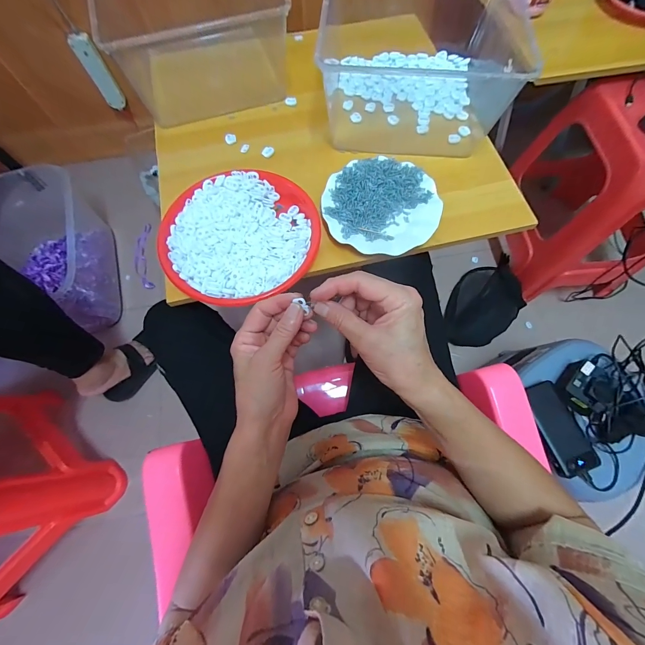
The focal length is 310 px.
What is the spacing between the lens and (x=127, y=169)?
1.021 m

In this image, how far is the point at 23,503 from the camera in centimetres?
59.7

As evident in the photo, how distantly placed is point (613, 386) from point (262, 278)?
630mm

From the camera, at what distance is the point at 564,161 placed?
1.052 metres

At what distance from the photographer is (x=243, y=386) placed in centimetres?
27.3

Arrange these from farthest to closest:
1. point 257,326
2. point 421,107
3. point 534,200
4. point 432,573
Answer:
point 534,200 → point 421,107 → point 257,326 → point 432,573

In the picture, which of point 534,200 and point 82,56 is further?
point 534,200

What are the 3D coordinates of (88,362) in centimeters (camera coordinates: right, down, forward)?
(-56.4, 9.7, 74.2)

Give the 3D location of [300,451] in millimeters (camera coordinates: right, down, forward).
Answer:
(-30, 174, 415)

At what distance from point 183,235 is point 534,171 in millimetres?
1272

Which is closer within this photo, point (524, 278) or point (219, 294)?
point (219, 294)

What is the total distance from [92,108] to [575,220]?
158.0 cm

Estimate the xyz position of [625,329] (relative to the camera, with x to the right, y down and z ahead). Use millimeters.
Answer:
(964, 21, 981)

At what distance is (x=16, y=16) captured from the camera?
83.1cm

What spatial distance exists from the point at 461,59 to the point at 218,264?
0.603 meters

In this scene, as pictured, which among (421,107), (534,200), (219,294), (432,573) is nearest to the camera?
(432,573)

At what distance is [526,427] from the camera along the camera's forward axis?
39.1 centimetres

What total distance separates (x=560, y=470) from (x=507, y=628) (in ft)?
1.523

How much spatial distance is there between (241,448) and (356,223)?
361mm

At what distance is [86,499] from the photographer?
27.97 inches

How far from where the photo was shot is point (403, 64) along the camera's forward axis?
590 mm

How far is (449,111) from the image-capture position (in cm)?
56.3
